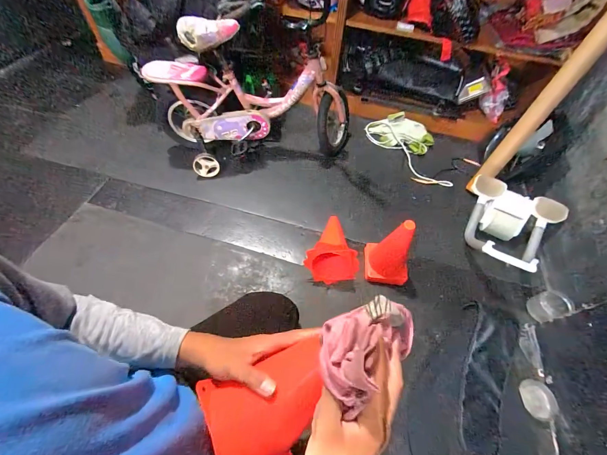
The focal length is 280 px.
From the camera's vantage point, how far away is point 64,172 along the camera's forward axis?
1139 millimetres

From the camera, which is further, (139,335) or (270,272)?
(270,272)

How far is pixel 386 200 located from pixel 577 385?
0.796 meters

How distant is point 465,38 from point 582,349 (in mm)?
1234

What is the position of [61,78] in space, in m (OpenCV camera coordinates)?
(-1.334, -0.823, 1.518)

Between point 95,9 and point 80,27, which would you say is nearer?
point 95,9

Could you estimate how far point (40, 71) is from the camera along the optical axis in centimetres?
149.8

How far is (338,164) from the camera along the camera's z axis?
4.019ft

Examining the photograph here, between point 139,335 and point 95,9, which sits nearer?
point 139,335

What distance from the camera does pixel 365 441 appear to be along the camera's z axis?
264mm

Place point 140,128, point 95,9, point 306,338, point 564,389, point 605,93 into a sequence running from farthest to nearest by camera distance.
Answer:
point 140,128 > point 95,9 > point 605,93 > point 564,389 > point 306,338

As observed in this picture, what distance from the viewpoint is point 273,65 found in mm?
1295

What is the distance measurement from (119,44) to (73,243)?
893 millimetres

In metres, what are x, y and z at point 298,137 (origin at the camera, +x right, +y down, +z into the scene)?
(-0.024, -0.432, 1.323)

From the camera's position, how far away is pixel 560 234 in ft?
3.088

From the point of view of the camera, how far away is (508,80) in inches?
49.57

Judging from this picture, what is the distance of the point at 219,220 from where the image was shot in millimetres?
1085

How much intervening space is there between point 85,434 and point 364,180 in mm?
1126

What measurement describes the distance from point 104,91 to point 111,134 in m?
0.223

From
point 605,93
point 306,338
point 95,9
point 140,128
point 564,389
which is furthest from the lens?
point 140,128

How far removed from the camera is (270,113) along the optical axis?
117.4 centimetres

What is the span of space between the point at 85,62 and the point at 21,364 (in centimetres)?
204.4

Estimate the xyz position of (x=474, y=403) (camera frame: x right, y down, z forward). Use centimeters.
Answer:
(42.9, 44.1, 69.0)
